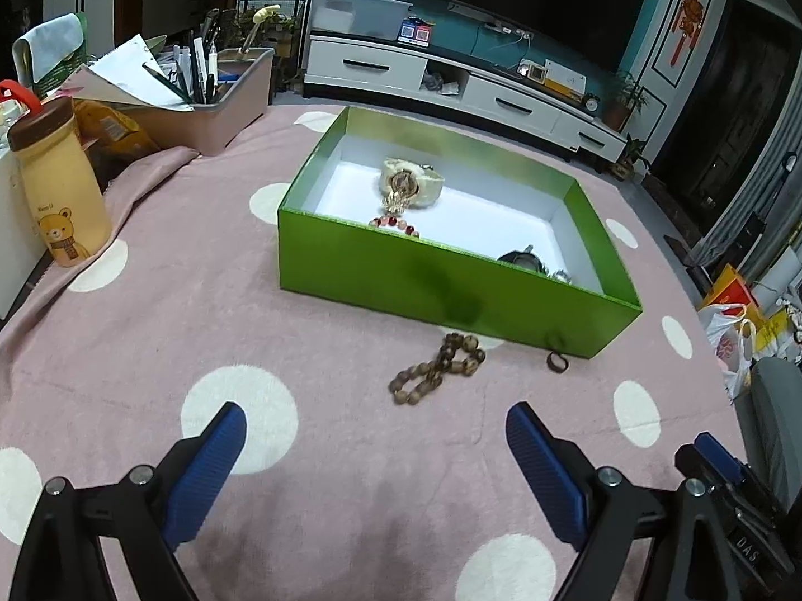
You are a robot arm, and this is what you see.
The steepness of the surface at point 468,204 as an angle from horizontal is 2 degrees.
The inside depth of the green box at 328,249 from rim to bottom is 7 centimeters.
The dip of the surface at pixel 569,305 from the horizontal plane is 90 degrees.
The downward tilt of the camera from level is 49 degrees.
